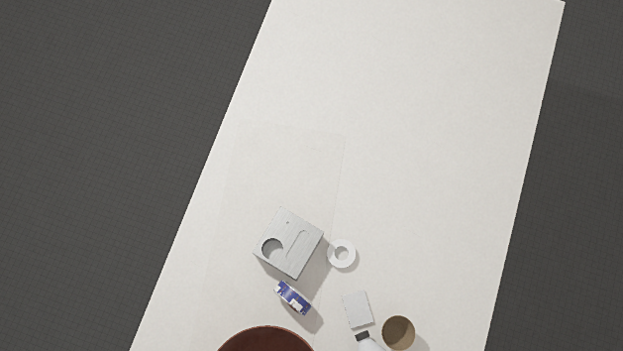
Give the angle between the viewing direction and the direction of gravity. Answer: 14 deg
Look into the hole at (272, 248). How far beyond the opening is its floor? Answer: 37 mm
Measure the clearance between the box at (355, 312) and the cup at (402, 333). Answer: 22 mm
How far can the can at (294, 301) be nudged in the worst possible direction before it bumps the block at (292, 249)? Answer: 11 mm
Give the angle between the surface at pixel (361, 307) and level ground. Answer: 0 deg
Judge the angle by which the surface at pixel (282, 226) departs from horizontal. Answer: 2 deg
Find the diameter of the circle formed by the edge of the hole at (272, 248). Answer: 45 mm
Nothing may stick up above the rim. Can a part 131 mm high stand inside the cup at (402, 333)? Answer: nope
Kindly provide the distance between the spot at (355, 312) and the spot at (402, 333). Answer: 111 mm
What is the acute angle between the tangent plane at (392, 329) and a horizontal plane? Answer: 0 deg
